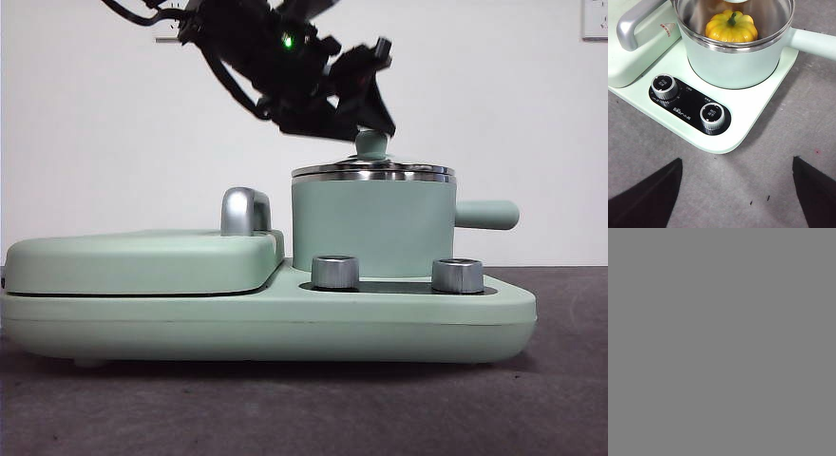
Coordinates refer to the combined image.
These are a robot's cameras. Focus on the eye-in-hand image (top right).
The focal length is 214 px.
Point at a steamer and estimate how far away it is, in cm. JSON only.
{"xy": [738, 64], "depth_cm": 27.6}
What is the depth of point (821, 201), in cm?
8.7
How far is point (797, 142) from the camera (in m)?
0.351
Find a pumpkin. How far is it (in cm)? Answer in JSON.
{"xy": [731, 28], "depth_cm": 31.5}
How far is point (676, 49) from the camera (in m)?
0.359
